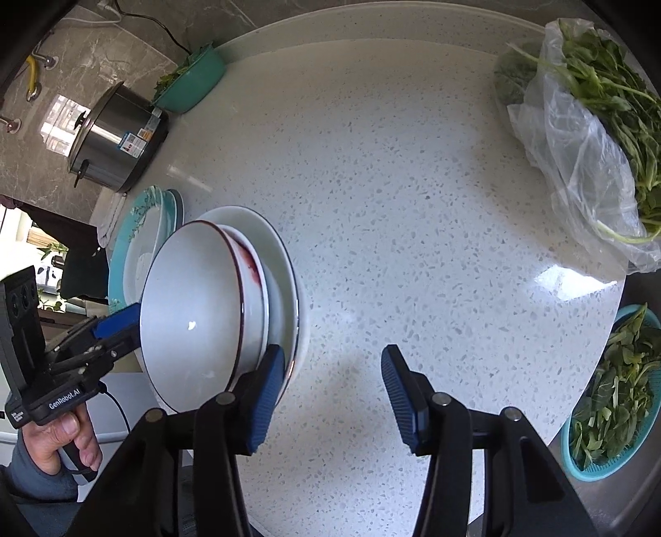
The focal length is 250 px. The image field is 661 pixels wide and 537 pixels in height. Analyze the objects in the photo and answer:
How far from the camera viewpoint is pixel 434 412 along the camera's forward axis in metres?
0.065

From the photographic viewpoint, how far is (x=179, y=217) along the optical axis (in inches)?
10.51

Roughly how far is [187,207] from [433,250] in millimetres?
311

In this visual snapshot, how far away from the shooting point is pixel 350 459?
0.154 metres

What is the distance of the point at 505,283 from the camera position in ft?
0.448

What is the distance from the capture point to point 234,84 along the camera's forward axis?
33.3cm

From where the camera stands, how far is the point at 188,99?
367 millimetres

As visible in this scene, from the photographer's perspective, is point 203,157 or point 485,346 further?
point 203,157

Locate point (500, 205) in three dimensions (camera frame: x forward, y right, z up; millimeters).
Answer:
(142, 117, 55)

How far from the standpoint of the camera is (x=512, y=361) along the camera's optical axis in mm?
127

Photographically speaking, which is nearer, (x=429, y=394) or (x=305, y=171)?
(x=429, y=394)

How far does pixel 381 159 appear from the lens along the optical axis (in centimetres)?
18.3

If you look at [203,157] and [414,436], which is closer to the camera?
[414,436]

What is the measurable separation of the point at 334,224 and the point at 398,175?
6.2 centimetres

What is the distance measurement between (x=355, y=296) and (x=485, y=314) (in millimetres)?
89

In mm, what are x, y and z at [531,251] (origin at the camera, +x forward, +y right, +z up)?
(131, 134, 23)
